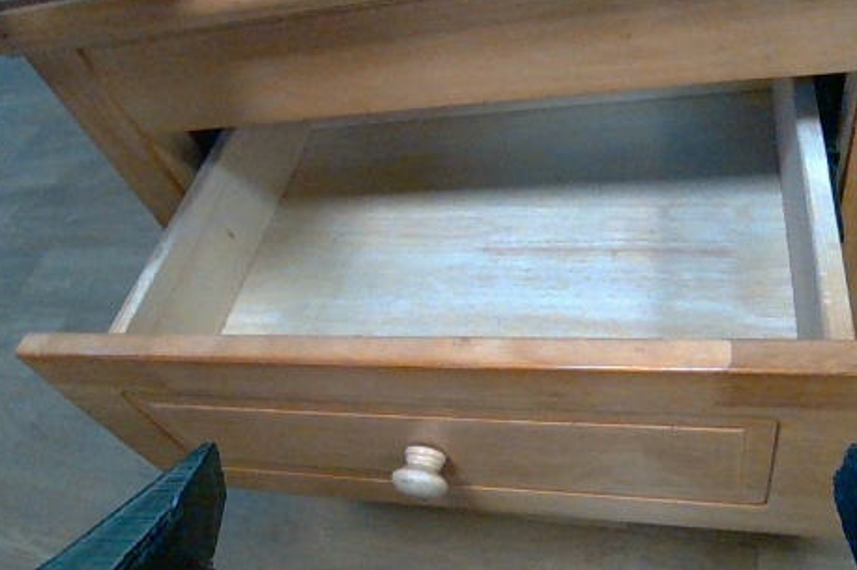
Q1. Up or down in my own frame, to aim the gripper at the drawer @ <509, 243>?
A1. The gripper should go down.

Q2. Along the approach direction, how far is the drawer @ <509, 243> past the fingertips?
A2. 33.9 cm along the approach axis.

